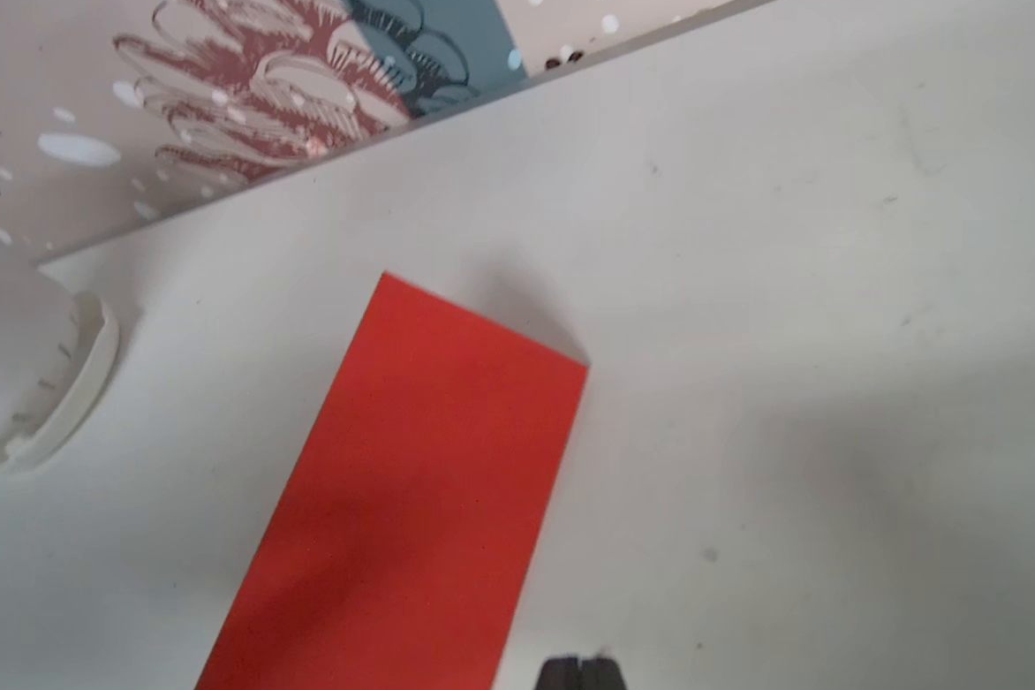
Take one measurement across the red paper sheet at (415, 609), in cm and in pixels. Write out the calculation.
Real span ≈ 7.4 cm
Edge pixels: (254, 558), (505, 638)
Apparent span = √((505 - 254)² + (638 - 558)²) = 263 px
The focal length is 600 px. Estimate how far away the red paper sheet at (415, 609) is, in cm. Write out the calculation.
Distance from the camera = focal length · real span / apparent span = 600 · 7.4 / 263 = 16.9 cm
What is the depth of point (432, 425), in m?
0.179
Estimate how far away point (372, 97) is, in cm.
38.7
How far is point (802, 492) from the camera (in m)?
0.164
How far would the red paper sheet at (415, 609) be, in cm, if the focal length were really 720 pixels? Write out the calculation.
Distance from the camera = focal length · real span / apparent span = 720 · 7.4 / 263 = 20.3 cm
